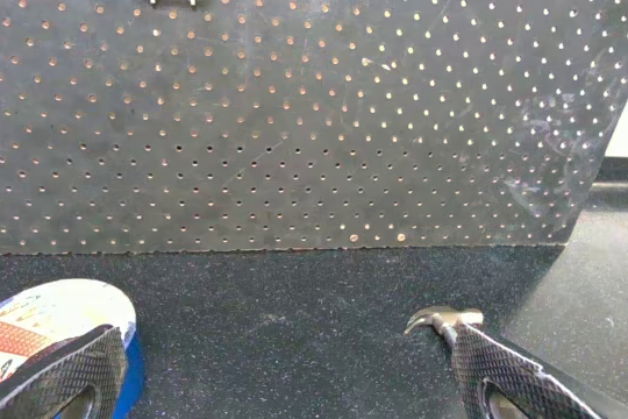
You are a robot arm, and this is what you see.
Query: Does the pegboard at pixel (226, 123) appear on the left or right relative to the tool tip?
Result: Left, that's it.
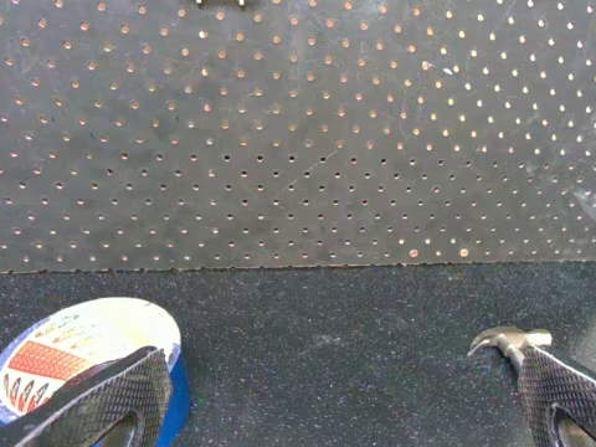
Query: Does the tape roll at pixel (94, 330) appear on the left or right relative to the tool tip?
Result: Left, that's it.
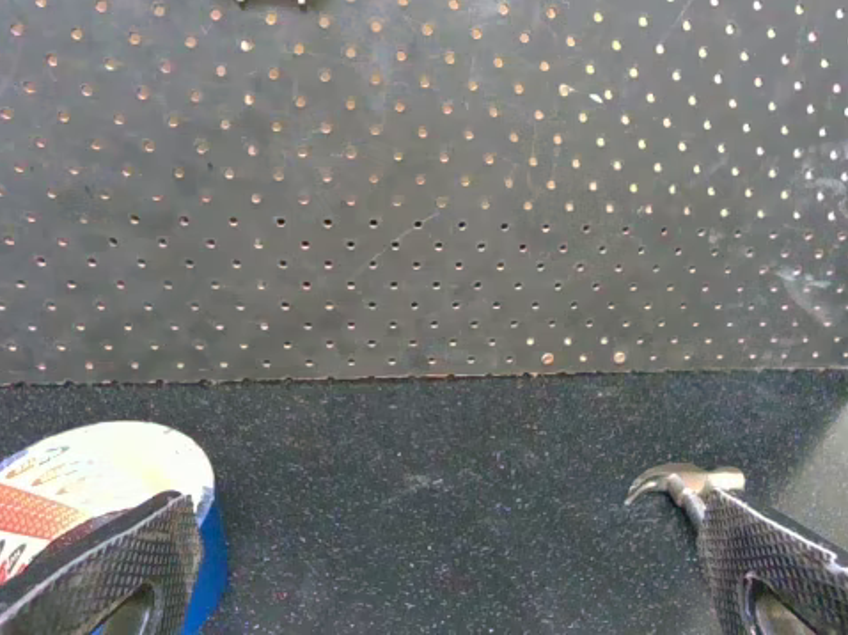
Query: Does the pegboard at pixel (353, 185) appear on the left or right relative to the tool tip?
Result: Left, that's it.
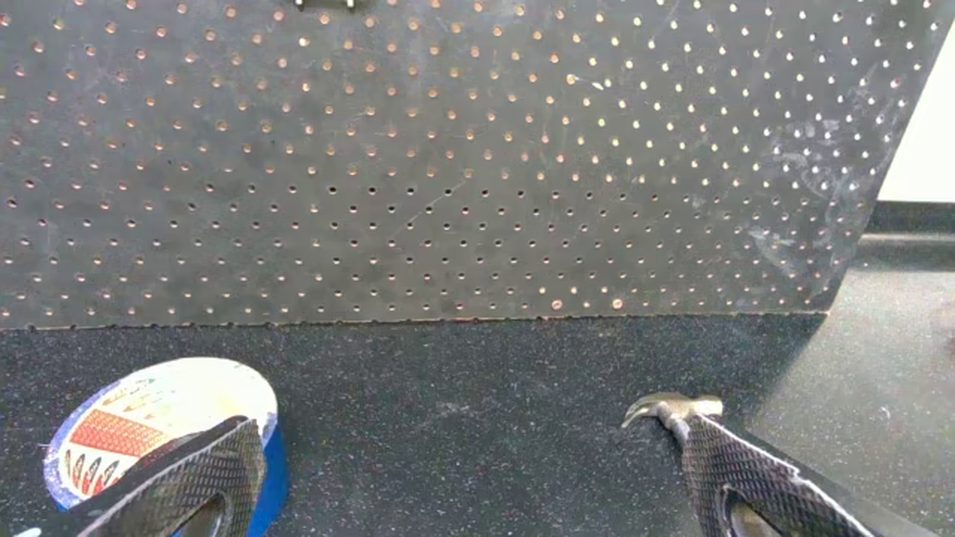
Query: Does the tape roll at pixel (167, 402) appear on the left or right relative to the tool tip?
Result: Left, that's it.
